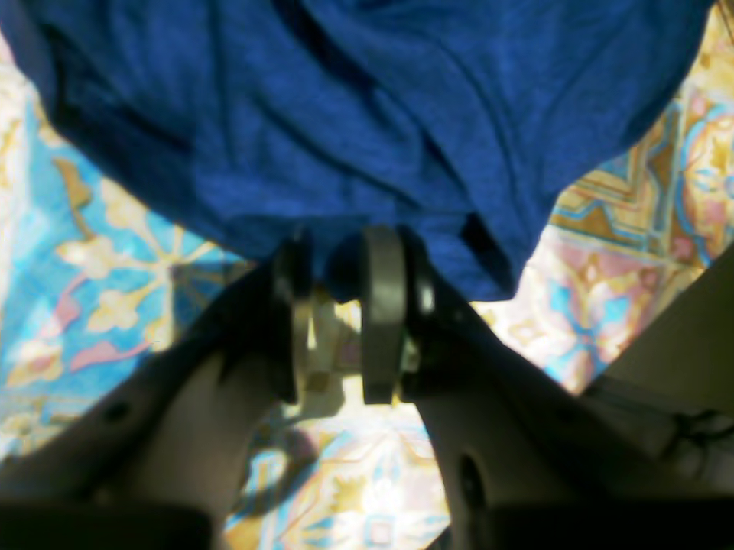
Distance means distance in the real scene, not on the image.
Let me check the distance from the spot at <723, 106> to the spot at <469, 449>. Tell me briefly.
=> approx 24.7 cm
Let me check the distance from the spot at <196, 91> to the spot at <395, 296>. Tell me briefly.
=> approx 8.7 cm
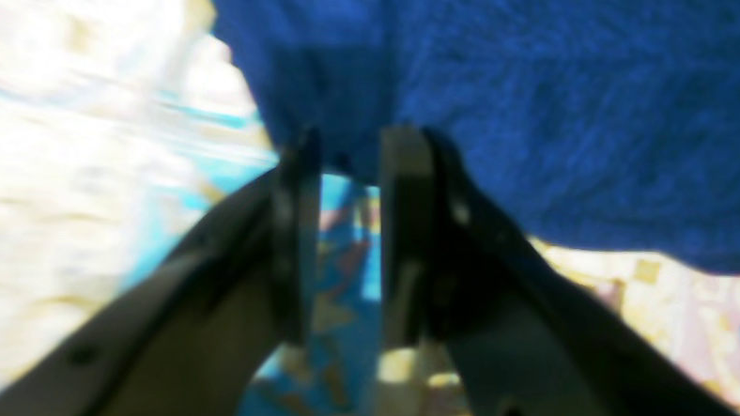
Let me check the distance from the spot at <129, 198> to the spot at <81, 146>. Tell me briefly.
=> approx 2.4 cm
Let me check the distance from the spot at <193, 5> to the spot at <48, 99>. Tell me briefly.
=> approx 5.8 cm
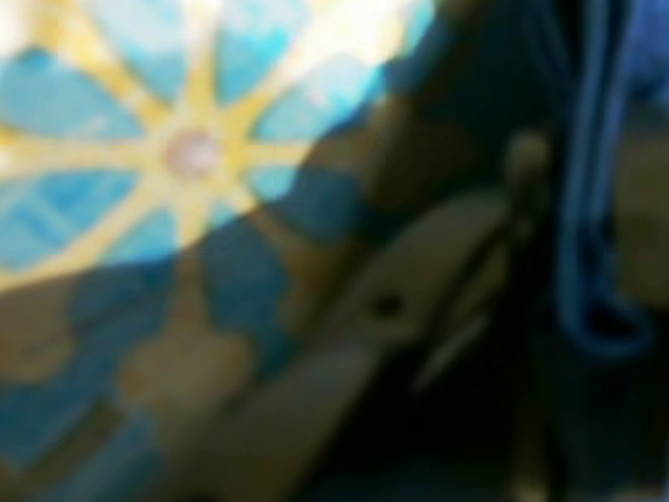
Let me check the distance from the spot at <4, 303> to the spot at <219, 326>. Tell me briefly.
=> approx 2.0 cm
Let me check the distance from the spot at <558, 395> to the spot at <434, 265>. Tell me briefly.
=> approx 1.8 cm
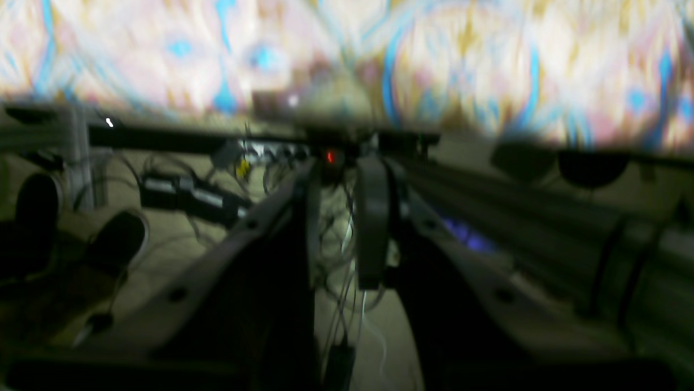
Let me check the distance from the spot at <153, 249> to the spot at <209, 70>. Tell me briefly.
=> approx 98.0 cm
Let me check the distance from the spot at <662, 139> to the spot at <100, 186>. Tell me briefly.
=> approx 115.8 cm
